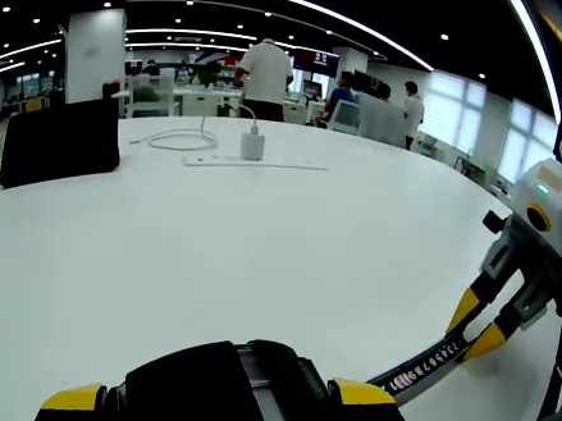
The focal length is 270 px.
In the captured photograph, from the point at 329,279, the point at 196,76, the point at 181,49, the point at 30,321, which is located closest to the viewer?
the point at 30,321

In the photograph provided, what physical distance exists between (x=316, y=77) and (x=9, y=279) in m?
4.309

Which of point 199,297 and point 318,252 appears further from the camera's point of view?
point 318,252

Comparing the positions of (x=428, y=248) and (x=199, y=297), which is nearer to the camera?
(x=199, y=297)

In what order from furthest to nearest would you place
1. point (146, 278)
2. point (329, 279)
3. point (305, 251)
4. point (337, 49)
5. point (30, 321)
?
1. point (337, 49)
2. point (305, 251)
3. point (329, 279)
4. point (146, 278)
5. point (30, 321)

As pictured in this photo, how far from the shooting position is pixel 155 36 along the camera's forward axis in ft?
15.608

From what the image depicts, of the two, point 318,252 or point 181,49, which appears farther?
point 181,49

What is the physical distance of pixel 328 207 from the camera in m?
0.392

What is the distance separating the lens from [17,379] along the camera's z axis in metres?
0.081

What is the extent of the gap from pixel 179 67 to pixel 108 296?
6108mm

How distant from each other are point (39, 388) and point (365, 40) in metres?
6.596

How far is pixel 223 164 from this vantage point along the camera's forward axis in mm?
479

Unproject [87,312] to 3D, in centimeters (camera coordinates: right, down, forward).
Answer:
(-13.6, 7.0, 14.8)

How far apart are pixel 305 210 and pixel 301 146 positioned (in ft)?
1.385

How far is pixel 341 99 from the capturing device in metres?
2.836

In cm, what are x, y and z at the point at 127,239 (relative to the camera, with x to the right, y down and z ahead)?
(-14.8, 2.5, 23.3)

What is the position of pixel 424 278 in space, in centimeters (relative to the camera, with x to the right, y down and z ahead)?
(17.3, 7.1, 28.4)

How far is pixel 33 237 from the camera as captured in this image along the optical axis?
20.0 cm

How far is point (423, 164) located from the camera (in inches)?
44.51

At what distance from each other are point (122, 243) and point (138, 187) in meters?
0.138

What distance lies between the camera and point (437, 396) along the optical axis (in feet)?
0.478

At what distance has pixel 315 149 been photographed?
75.3cm

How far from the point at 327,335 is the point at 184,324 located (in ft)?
0.340
